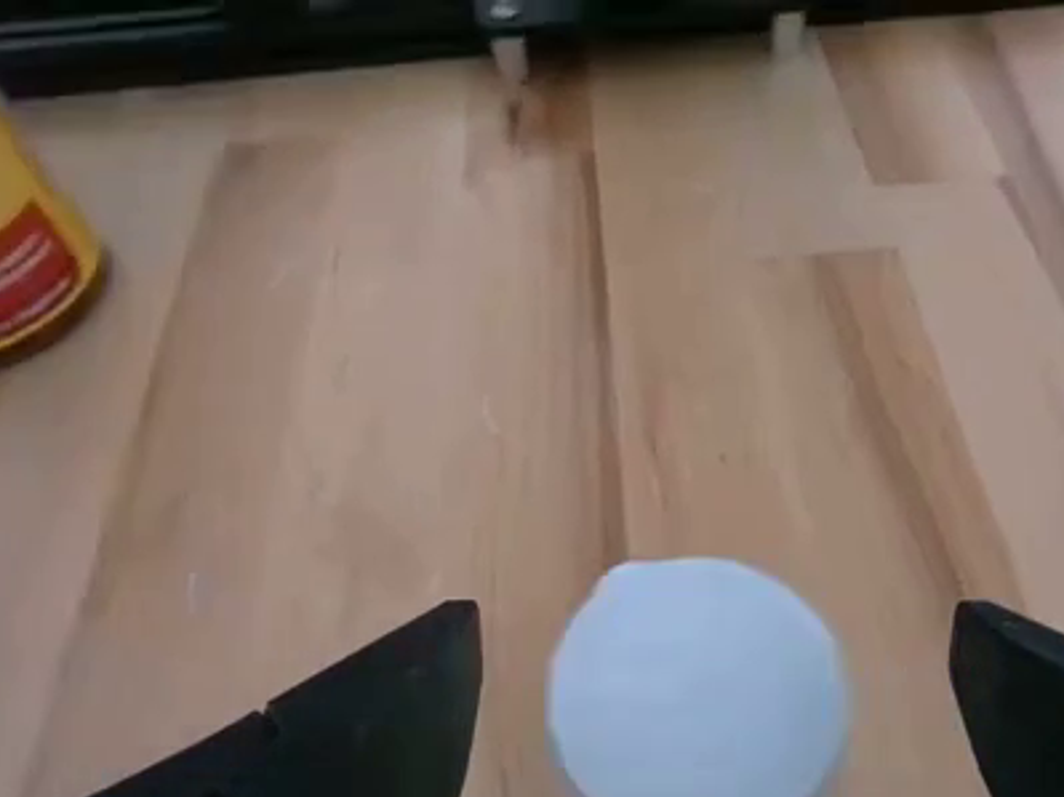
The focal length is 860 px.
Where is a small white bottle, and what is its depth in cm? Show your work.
Pixel: (697, 723)
Edge pixels: (556, 758), (844, 758)
Size in pixels = 844 - 556 = 288 px
Actual size ≈ 3.5 cm
Distance from the camera = focal length * actual size / size in pixels = 860 * 3.5 / 288 = 10.5 cm
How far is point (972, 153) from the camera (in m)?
0.300
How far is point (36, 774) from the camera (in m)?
0.192
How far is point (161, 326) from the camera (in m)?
0.270
